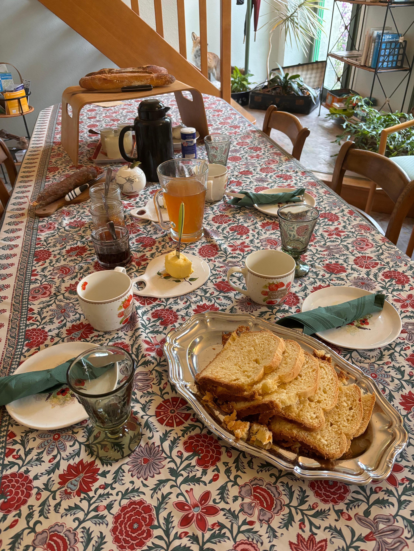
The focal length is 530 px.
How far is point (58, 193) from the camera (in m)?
1.382
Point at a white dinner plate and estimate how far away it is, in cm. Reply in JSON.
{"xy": [358, 331], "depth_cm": 92.2}
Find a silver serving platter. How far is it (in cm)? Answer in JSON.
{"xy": [362, 447], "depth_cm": 73.3}
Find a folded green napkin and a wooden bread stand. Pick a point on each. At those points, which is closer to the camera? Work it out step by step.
Folded green napkin: at (333, 314), depth ≈ 92.4 cm
Wooden bread stand: at (95, 96), depth ≈ 154.1 cm
Comparison: 92.4 < 154.1
Closer to the camera: folded green napkin
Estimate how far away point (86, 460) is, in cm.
74.4
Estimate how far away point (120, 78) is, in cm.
159.7
